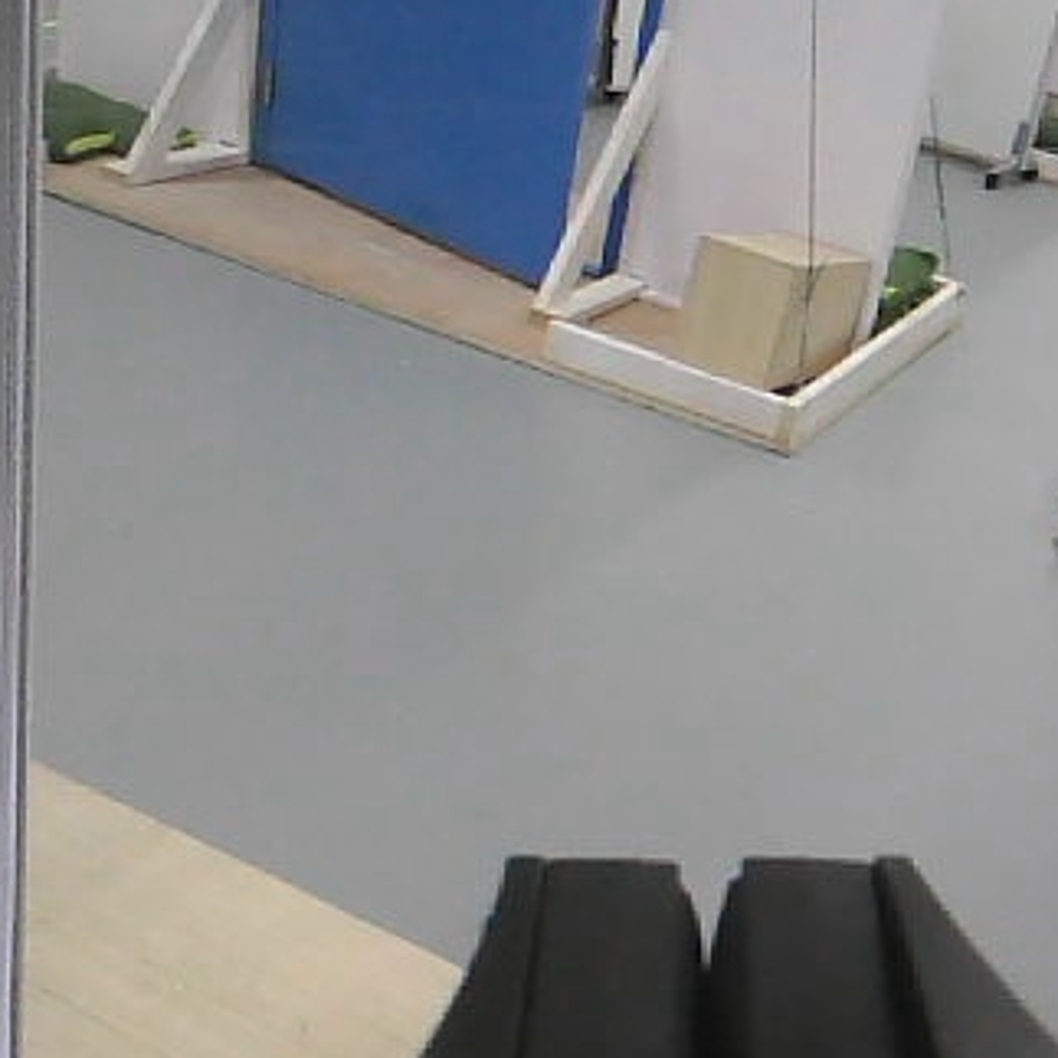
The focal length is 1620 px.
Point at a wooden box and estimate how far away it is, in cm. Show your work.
Pixel: (777, 309)
Opposite edges: (752, 384), (791, 238)
Span in the image = √((791 − 752)² + (384 − 238)²) = 151 px
Physical span ≈ 28.8 cm
Distance from the camera = focal length × physical span ÷ span in the image = 1620 × 28.8 ÷ 151 = 309.0 cm
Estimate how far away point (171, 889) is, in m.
1.609
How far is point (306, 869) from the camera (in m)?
1.697
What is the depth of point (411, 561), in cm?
234.3
